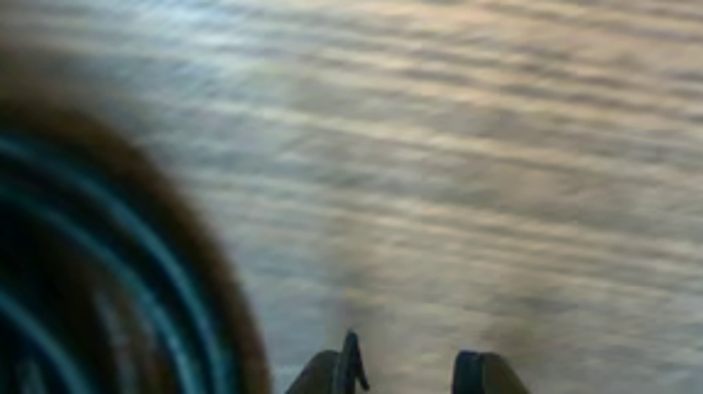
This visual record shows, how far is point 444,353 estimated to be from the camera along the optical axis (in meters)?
0.127

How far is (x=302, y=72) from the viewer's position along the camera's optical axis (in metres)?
0.119

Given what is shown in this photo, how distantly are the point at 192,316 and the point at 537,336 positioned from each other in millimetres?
54

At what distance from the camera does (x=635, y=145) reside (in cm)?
11.2

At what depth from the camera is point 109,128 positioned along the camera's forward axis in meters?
0.128

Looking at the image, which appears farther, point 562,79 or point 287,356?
point 287,356

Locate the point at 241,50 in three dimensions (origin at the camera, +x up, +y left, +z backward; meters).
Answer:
(0.022, 0.016, -0.120)

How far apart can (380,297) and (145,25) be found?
55 mm

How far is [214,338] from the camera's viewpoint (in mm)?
132

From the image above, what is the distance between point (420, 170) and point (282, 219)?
0.023 metres

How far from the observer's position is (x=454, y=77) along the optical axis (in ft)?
0.376

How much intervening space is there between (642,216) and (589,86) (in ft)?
0.068

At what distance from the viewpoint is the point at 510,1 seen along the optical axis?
0.360 ft

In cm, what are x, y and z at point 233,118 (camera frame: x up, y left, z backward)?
(1.2, 1.8, -12.3)

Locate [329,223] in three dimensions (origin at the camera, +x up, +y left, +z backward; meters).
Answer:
(-0.004, 0.003, -0.125)

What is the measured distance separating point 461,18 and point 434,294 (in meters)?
0.043

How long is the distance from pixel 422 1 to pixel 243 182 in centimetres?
3.9

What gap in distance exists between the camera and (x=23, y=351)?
137 mm

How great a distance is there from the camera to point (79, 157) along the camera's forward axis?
0.426 feet
